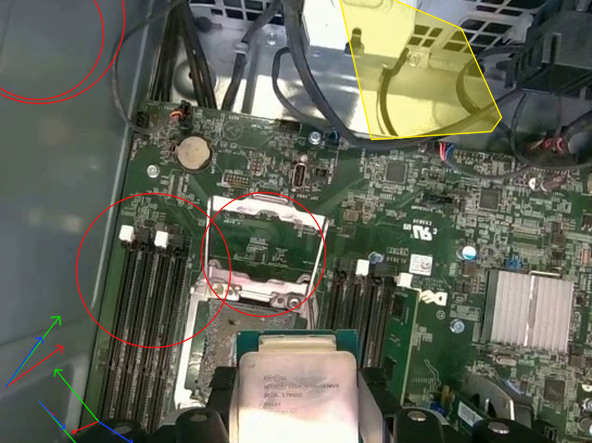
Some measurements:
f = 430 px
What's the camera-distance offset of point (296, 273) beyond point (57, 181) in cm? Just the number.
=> 7.5
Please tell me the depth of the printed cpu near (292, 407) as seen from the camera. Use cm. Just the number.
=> 15.3
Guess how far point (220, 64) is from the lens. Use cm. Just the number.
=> 28.3
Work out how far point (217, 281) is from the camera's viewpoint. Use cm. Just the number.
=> 25.1
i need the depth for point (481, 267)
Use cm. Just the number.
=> 26.2
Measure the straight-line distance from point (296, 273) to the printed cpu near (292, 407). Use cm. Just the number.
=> 11.1
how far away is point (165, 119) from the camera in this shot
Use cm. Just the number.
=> 26.1
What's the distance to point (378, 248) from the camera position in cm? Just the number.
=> 26.1
